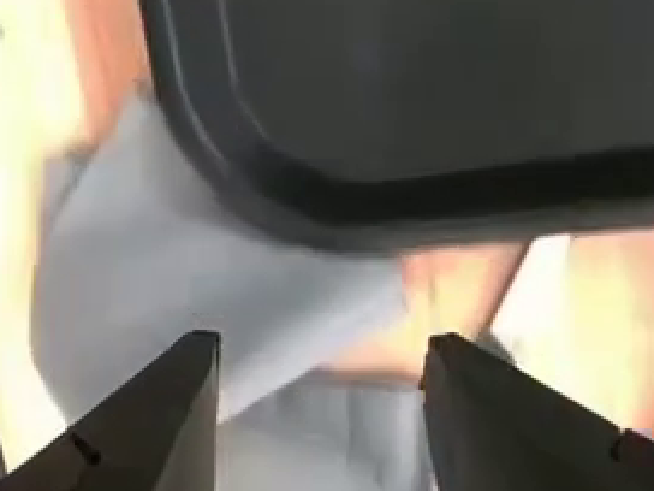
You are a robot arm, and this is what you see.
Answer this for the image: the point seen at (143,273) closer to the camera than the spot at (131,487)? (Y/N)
N
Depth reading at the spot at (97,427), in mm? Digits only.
77
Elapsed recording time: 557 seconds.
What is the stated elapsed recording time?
557 seconds
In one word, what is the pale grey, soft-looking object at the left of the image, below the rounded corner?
Cloth
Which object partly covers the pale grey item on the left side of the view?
The dark object with a rounded corner
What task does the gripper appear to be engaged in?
Handling items on a tabletop
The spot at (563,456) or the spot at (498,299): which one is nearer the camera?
spot at (563,456)
